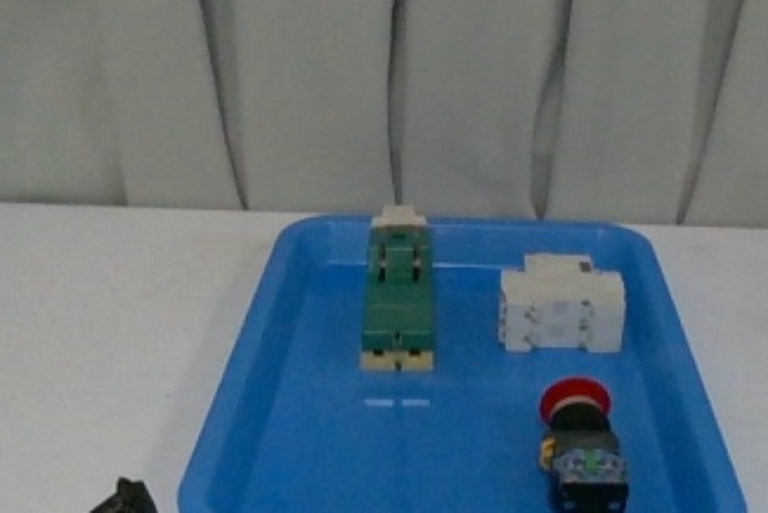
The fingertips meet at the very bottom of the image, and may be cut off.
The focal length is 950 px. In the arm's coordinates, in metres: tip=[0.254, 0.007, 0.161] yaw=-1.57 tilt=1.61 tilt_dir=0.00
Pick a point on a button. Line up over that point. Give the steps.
Button: pixel (584, 459)
Spot straight below the gripper: below the picture
Offset right in the picture ≈ 0.067 m
Offset up in the picture ≈ 0.288 m
Picture right, in the arm's axes = (cos(yaw), sin(yaw)) = (cos(-1.57), sin(-1.57)) = (0.001, -1.000)
Picture up, in the arm's axes = (-sin(yaw), cos(yaw)) = (1.000, 0.001)
Move = offset right × picture right + offset up × picture up = 0.067 × (0.001, -1.000) + 0.288 × (1.000, 0.001) = (0.288, -0.067) m
New position = tip + move = (0.254, 0.007) + (0.288, -0.067) = (0.542, -0.060) m
Length of the move = √(0.288² + (-0.067)²) = 0.296 m
Lined up to begin with (within 0.02 m)? 0.296 ≥ 0.02, so no
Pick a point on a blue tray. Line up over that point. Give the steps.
Blue tray: pixel (303, 431)
Spot straight below the gripper: below the picture
Offset right in the picture ≈ -0.077 m
Offset up in the picture ≈ 0.348 m
Picture right, in the arm's axes = (cos(yaw), sin(yaw)) = (cos(-1.57), sin(-1.57)) = (0.001, -1.000)
Picture up, in the arm's axes = (-sin(yaw), cos(yaw)) = (1.000, 0.001)
Move = offset right × picture right + offset up × picture up = -0.077 × (0.001, -1.000) + 0.348 × (1.000, 0.001) = (0.348, 0.077) m
New position = tip + move = (0.254, 0.007) + (0.348, 0.077) = (0.602, 0.084) m
Length of the move = √(0.348² + 0.077²) = 0.356 m
Lined up to begin with (within 0.02 m)? 0.356 ≥ 0.02, so no
